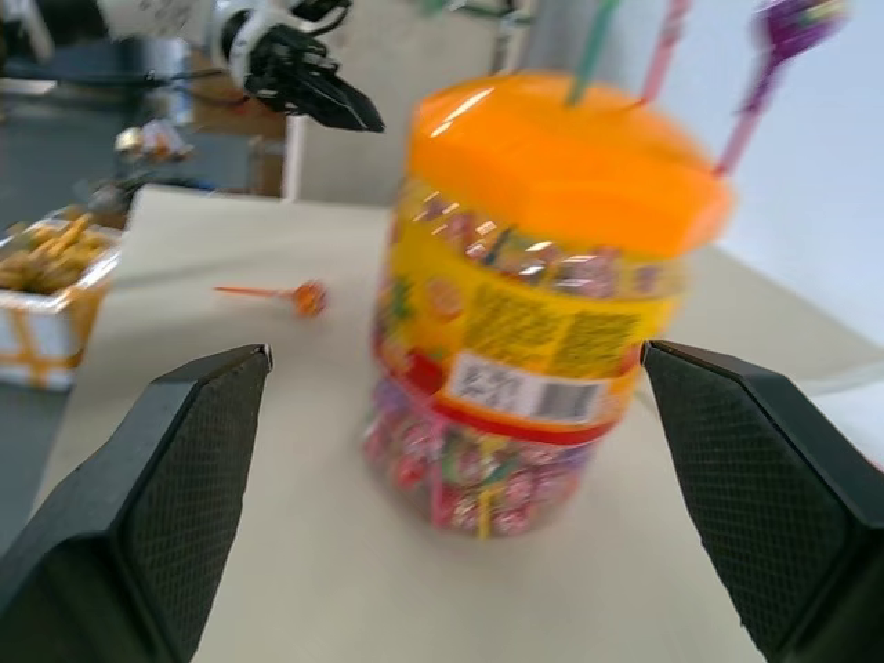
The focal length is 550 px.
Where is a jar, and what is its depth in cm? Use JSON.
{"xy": [533, 304], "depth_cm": 21.2}
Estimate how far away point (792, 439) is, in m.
0.064
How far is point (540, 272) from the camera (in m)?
0.206
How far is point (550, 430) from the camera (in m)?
0.247
